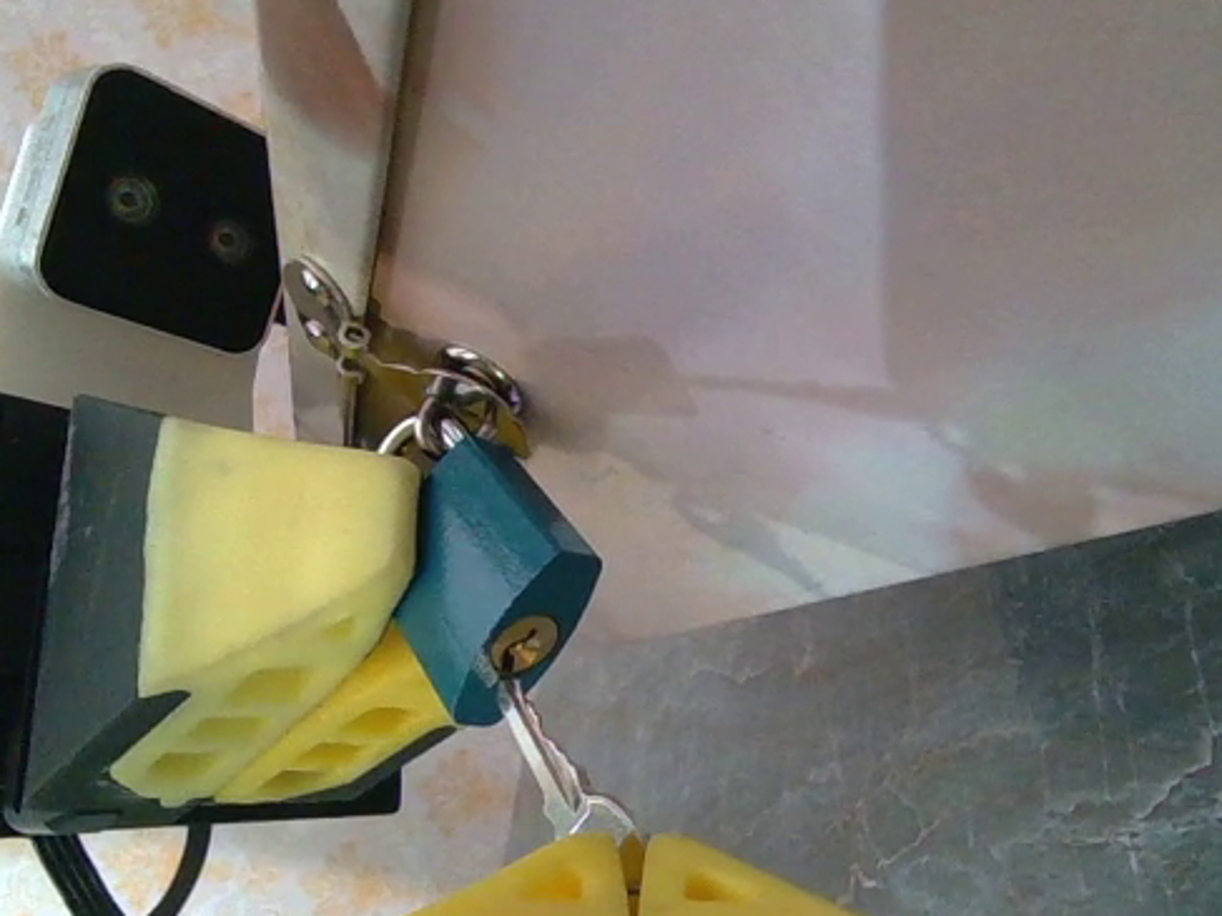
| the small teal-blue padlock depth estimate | 105 millimeters |
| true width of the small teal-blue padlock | 24 millimeters |
